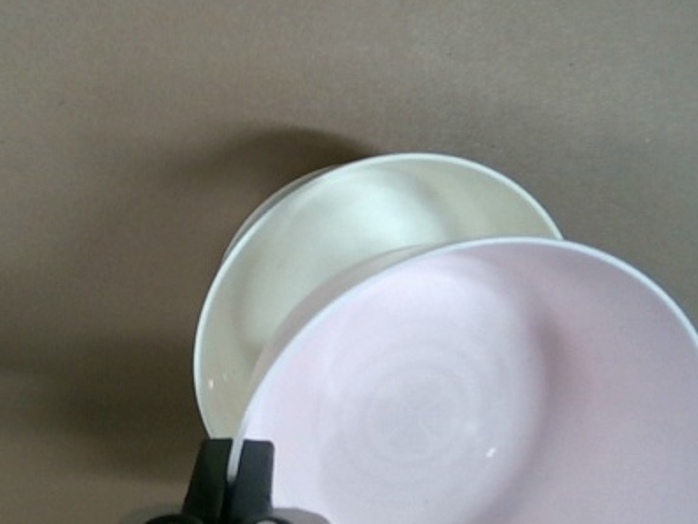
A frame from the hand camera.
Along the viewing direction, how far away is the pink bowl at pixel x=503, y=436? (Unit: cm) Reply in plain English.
19.5 cm from the camera.
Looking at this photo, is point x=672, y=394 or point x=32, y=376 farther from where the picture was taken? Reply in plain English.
Point x=32, y=376, I'd say.
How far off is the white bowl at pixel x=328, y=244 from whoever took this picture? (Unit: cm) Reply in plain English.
Depth: 21.2 cm.
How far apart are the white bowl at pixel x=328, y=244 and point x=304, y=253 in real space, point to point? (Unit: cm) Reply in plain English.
About 0.8 cm apart.
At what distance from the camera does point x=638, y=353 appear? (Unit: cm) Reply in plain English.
It's roughly 17.0 cm from the lens.
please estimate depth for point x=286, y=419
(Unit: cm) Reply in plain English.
Point x=286, y=419 sits about 18.0 cm away.
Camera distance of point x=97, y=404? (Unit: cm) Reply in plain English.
The camera is 22.6 cm from point x=97, y=404.
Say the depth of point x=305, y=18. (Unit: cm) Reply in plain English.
About 21.0 cm.
